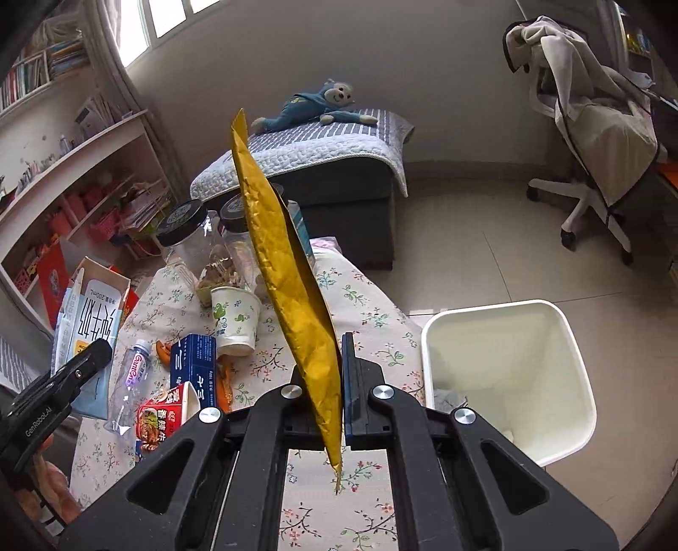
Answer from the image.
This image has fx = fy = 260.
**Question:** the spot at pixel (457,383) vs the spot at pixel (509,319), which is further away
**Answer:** The spot at pixel (457,383) is the farther one.

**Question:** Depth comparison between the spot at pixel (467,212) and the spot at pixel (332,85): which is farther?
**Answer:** Probably the spot at pixel (467,212).

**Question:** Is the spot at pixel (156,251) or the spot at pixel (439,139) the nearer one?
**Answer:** That's the spot at pixel (439,139).

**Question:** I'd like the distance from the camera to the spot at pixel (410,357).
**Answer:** Roughly 29.6 centimetres from the viewpoint.

